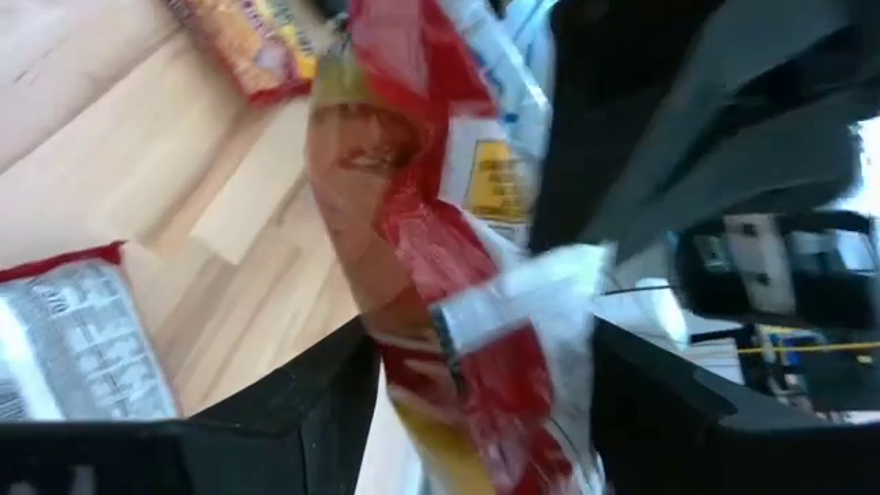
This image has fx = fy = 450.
[request] is the packet at (413, 234) on the gripper's right side
Format: JSON
[reply] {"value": false}
[request] If I want the jaws centered on the packet at (413, 234) vertically in the wrist view, how far up or down do I go? [cm] Format: JSON Count down as positive.
[reply] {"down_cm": -3.0}
